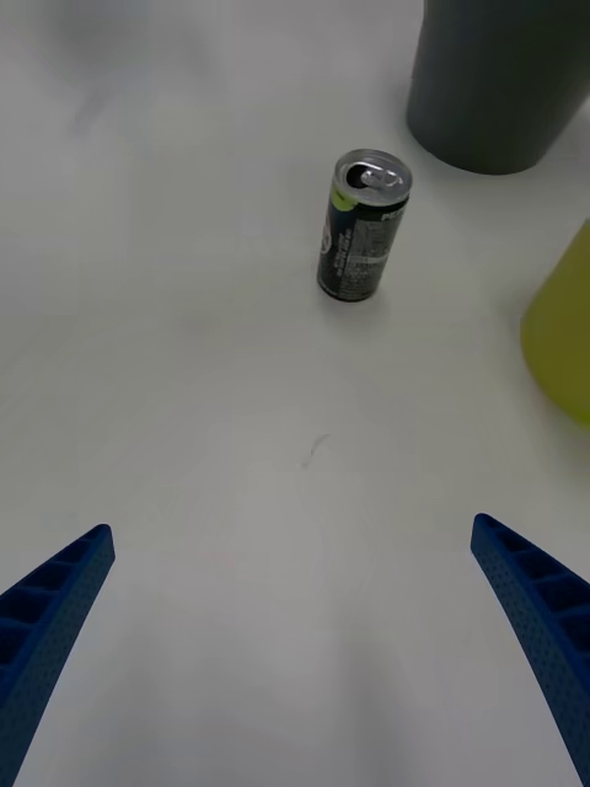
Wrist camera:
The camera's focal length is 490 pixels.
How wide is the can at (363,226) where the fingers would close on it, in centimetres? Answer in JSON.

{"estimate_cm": 5}

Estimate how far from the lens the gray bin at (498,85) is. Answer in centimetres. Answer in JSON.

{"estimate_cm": 40}

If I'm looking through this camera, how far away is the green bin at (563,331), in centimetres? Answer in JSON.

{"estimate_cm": 33}

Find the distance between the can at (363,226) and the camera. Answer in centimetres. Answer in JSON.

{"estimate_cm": 32}

